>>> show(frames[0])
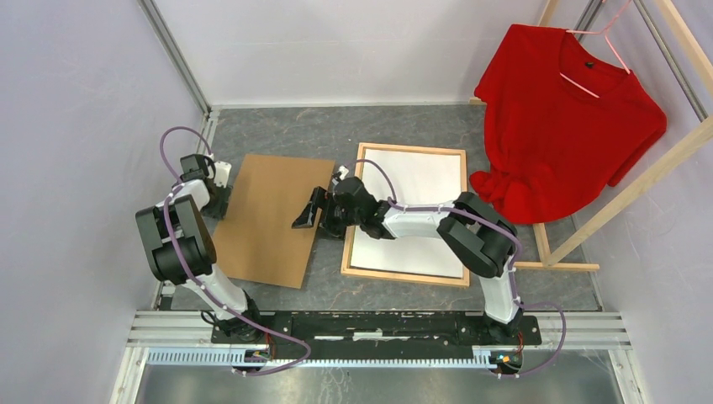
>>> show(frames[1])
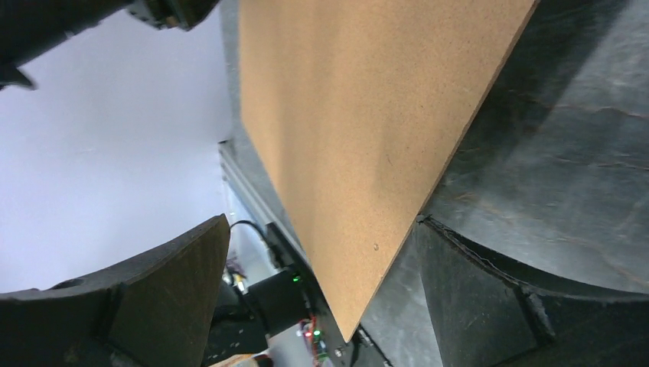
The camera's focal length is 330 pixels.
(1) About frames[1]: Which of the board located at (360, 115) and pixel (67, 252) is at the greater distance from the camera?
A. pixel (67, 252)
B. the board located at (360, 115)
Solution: A
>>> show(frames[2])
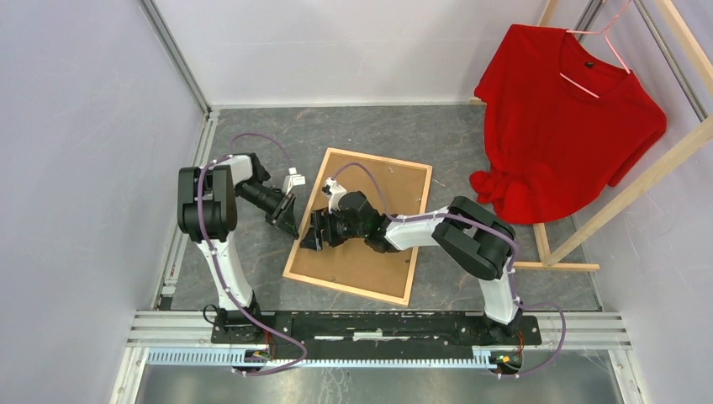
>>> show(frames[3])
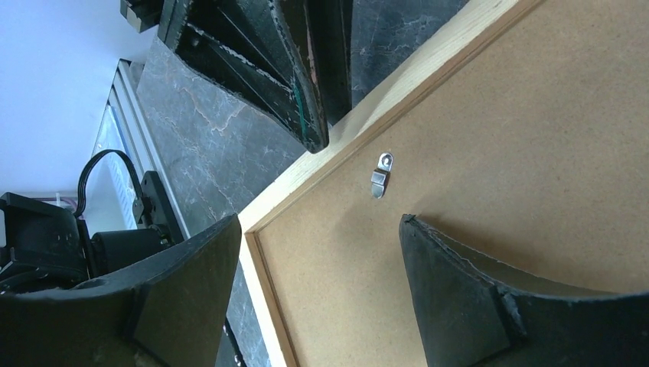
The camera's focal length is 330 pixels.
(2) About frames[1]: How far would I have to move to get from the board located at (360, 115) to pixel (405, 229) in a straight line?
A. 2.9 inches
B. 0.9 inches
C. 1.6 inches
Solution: A
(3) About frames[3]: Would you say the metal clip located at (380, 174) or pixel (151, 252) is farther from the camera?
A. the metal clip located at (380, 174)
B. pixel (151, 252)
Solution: B
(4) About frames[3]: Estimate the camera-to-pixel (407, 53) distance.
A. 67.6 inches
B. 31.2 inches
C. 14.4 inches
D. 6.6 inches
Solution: D
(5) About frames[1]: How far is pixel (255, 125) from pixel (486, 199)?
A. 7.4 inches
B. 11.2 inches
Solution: B
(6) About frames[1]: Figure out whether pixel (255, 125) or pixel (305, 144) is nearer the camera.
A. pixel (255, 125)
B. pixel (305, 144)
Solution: B
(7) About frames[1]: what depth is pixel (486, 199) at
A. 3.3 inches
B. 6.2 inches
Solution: B
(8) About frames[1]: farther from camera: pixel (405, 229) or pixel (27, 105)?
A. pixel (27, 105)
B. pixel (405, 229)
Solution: A
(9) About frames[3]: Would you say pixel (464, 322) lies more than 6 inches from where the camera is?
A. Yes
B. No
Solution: B
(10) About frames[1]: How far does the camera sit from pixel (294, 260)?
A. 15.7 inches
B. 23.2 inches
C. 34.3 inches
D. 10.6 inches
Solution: A
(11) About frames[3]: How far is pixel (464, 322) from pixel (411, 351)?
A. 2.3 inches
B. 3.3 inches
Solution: B
